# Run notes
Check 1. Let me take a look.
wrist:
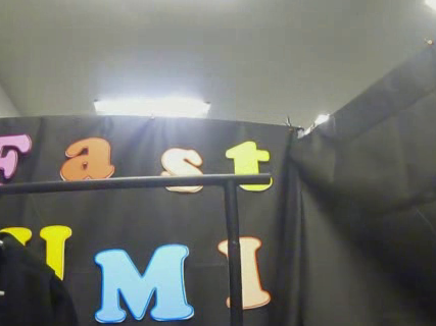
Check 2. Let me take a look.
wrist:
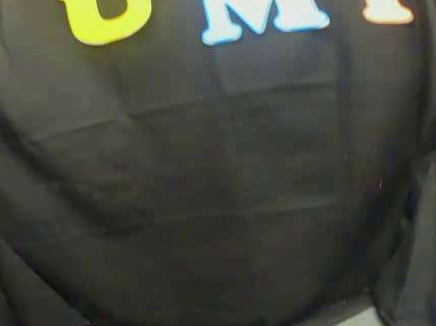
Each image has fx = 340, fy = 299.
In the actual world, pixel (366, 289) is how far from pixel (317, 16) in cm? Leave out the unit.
108.1
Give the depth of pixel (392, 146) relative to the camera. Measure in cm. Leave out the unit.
83.2
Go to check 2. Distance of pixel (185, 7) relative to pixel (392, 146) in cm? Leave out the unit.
69.3
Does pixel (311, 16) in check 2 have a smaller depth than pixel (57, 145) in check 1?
yes
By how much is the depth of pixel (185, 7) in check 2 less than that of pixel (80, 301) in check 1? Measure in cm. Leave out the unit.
14.4
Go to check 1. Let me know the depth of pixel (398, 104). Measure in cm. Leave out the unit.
83.8
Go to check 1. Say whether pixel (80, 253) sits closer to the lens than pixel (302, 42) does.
yes
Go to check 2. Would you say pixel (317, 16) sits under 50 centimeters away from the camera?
no
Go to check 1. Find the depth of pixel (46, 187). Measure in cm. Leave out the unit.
44.1
